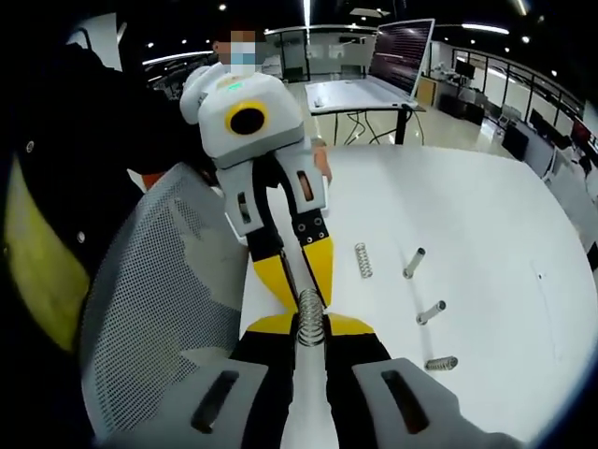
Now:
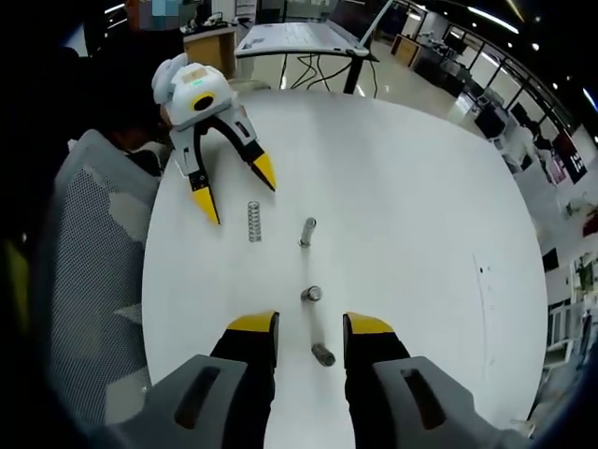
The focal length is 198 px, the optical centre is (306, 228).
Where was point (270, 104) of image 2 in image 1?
[343, 159]
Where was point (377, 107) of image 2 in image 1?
[428, 152]
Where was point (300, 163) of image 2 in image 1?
[387, 209]
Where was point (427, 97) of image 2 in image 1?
[454, 133]
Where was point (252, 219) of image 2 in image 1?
[361, 259]
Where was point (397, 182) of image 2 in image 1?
[463, 215]
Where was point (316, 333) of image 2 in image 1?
[428, 349]
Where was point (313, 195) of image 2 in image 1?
[406, 234]
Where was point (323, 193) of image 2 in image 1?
[413, 232]
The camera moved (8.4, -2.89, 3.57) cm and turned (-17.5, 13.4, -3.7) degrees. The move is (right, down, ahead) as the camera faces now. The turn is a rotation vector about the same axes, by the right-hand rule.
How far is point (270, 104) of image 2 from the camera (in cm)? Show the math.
Same point in image 1: (343, 159)
Lens distortion: too large to triangulate
Depth by eye ≈ 37.0 cm
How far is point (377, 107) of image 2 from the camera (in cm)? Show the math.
Same point in image 1: (428, 152)
Lens distortion: too large to triangulate
Depth by eye ≈ 42.4 cm
